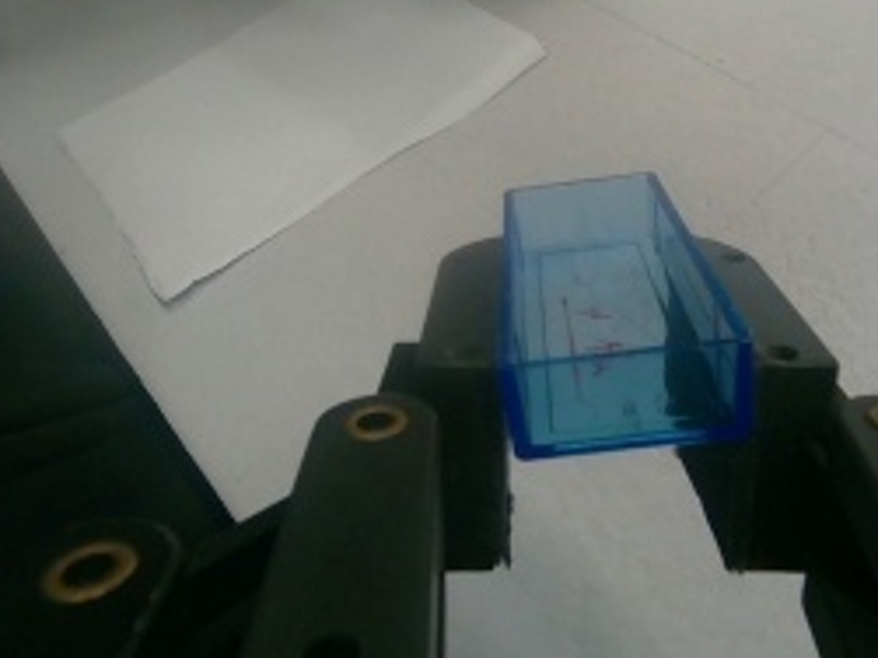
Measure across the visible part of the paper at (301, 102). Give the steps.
Physical span ~ 14.7 cm
Endpoints: (116, 215), (463, 5)
Span in the image = sqrt((463 - 116)**2 + (215 - 5)**2) = 406 px
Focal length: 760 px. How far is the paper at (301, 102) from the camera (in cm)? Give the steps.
Distance = focal length * physical span / span in the image = 760 * 14.7 / 406 = 27.5 cm
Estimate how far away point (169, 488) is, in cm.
20.0
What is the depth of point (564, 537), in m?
0.177
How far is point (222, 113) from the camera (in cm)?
27.9
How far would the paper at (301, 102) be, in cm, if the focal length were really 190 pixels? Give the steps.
Distance = focal length * physical span / span in the image = 190 * 14.7 / 406 = 6.9 cm
